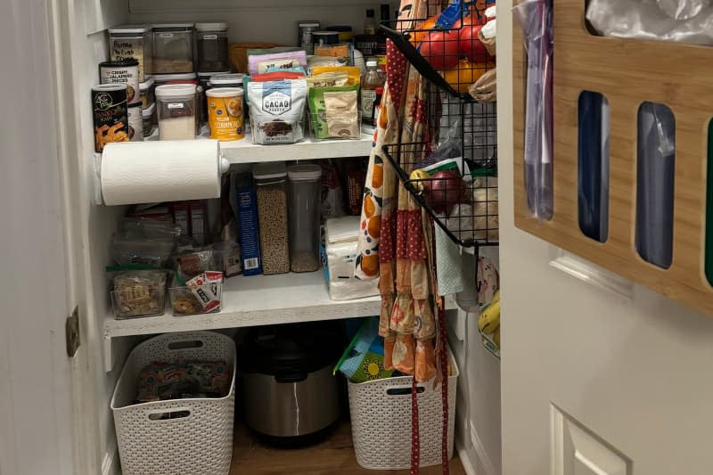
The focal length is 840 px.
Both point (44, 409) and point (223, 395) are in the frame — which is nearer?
point (44, 409)

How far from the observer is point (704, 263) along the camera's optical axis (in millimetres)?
542

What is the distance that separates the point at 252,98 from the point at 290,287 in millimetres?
538

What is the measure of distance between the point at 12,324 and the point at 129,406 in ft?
3.85

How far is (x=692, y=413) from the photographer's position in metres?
0.66

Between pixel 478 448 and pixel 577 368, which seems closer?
pixel 577 368

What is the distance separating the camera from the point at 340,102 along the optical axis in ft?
7.05

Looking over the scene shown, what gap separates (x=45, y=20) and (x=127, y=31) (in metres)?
1.17

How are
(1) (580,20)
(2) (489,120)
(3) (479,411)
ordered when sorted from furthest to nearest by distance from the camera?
(3) (479,411) → (2) (489,120) → (1) (580,20)

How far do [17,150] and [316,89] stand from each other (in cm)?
124

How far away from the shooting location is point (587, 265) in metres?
0.79

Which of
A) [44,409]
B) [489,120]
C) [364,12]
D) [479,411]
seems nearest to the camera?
[44,409]

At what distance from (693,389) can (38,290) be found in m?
0.80

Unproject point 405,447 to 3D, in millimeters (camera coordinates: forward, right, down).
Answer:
(2262, 131, 568)

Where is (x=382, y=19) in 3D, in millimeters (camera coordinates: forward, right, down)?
(2465, 77, -642)

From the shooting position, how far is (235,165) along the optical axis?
2602 millimetres

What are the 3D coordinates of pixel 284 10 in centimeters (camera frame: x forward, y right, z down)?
(255, -22, -69)

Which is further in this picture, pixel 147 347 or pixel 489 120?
pixel 147 347

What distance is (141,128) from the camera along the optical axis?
84.3 inches

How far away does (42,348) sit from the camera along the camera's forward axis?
3.59 feet

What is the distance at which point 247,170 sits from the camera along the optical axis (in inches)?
103

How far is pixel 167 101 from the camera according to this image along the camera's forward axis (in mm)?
2146

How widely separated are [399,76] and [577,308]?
866 millimetres
